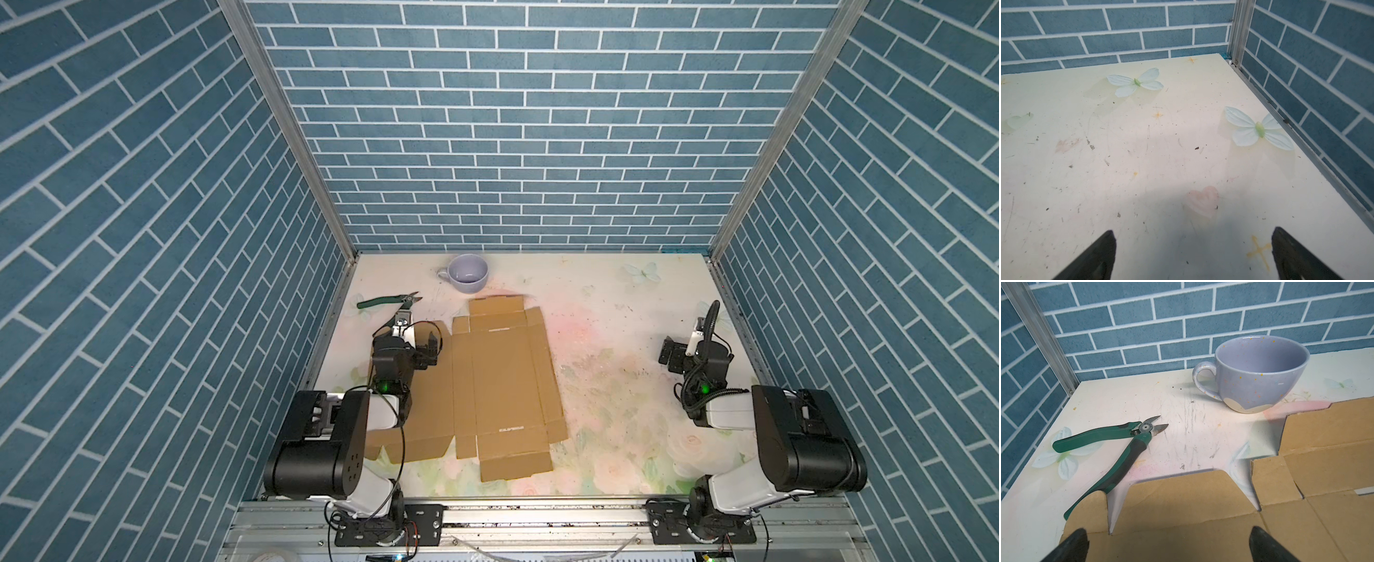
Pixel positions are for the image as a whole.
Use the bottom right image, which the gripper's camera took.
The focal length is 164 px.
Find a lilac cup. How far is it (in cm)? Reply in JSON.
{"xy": [1261, 375], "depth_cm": 20.0}
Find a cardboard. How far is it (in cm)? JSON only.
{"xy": [1191, 508], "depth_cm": 18.2}
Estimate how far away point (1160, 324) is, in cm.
37.0
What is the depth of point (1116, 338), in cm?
39.4
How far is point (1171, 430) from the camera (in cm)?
26.8
